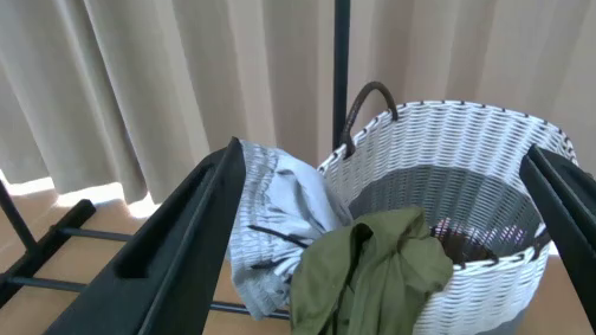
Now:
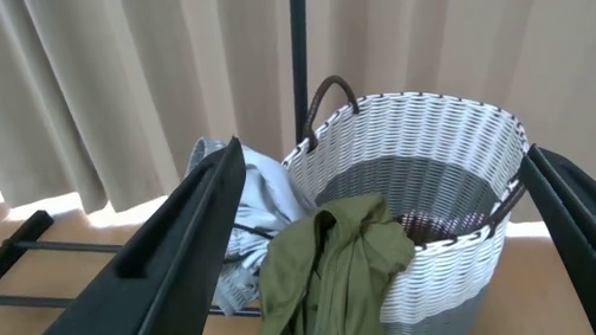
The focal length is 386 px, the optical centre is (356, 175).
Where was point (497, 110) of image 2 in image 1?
[543, 123]
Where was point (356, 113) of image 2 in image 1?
[395, 120]
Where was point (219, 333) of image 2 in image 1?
[248, 334]
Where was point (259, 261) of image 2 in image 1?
[291, 269]
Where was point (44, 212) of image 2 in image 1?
[88, 201]
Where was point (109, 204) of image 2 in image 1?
[148, 195]
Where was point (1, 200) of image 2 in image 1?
[52, 187]
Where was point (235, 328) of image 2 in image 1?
[265, 329]
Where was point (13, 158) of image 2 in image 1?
[64, 148]
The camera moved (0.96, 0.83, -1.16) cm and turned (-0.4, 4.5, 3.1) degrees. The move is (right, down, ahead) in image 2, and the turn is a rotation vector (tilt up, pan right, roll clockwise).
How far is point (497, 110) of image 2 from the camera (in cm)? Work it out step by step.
In image 1: (543, 123)
Lens distortion: small
With the camera's turn undone = (543, 123) rotated by (0.4, -4.5, -3.1) degrees = (504, 113)
Shift in x = 504 - 497 = 7 px, too small to triangulate
Depth ≈ 72.0 cm
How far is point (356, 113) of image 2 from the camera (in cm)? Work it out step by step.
In image 1: (395, 120)
Lens distortion: small
With the camera's turn undone = (395, 120) rotated by (0.4, -4.5, -3.1) degrees = (362, 116)
Shift in x = 362 - 356 = 6 px, too small to triangulate
Depth ≈ 65.9 cm
